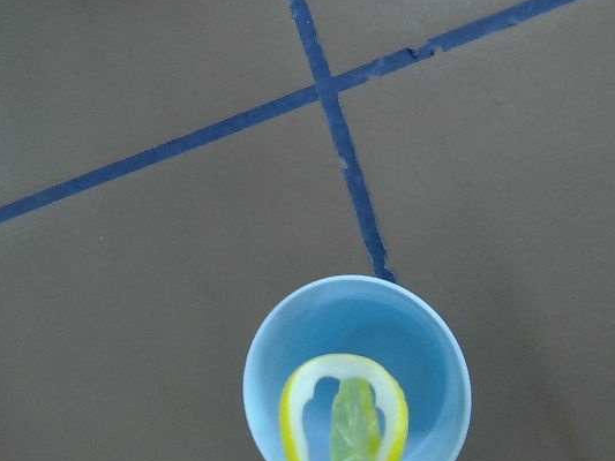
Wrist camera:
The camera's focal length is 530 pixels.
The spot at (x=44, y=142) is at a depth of 33.1 cm.
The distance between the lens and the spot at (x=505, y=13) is 27.4 cm.
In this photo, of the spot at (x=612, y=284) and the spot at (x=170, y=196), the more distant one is the spot at (x=170, y=196).
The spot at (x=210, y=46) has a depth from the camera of 31.4 cm.
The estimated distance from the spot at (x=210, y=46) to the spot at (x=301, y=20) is 5.6 cm.
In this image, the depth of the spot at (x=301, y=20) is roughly 30.2 cm.
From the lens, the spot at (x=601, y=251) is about 24.3 cm away.
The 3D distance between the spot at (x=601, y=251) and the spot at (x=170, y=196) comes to 22.1 cm.
